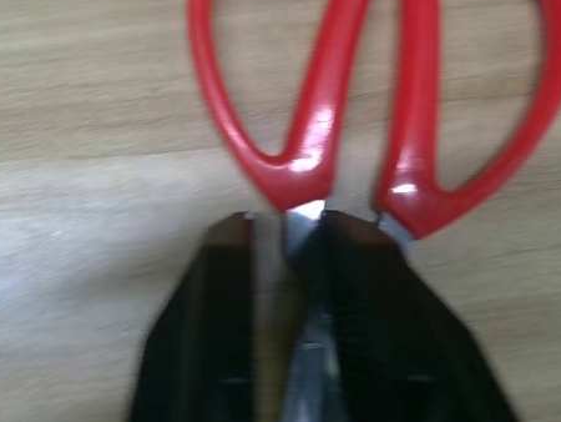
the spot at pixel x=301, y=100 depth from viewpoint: 10.1 centimeters
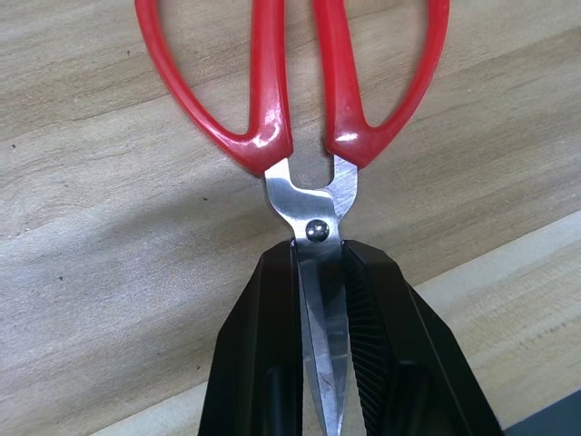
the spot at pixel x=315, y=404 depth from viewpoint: 10.2 centimeters
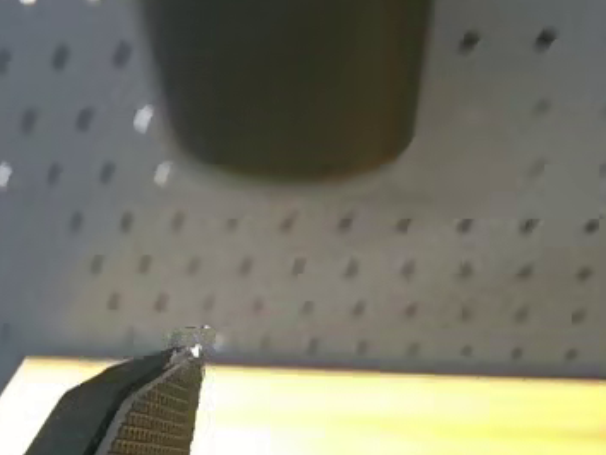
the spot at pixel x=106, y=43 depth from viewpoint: 25.4 centimeters
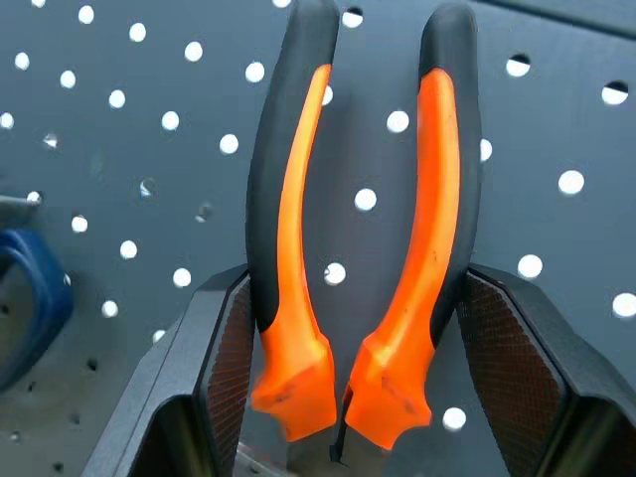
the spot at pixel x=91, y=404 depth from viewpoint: 14.4 centimeters
